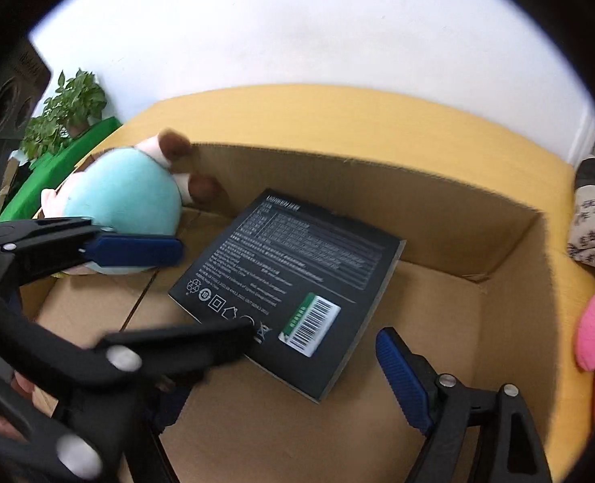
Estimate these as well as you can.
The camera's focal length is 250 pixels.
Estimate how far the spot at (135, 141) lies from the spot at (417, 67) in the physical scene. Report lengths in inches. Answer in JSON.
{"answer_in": 26.6}
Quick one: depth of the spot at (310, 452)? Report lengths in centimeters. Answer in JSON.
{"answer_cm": 9.8}
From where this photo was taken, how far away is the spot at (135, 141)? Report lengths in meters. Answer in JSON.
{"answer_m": 0.440}
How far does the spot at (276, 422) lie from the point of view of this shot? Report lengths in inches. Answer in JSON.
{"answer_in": 4.4}
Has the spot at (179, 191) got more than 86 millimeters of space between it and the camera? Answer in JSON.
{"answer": true}
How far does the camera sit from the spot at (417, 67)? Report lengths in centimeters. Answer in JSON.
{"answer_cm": 43.5}
